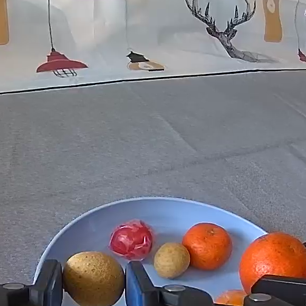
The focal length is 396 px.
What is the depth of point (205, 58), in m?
0.671
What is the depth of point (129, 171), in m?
0.389
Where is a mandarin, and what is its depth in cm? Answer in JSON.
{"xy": [207, 246], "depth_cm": 27.5}
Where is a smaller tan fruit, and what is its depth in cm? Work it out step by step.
Position in the image: (171, 260)
Edge pixels: (153, 261), (190, 261)
Apparent size = 190 - 153 = 37 px
True size ≈ 2.7 cm
Depth = focal length · true size / apparent size = 396 · 2.7 / 37 = 28.9 cm
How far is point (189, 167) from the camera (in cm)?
40.3
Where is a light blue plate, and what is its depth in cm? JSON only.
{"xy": [54, 246], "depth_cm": 25.9}
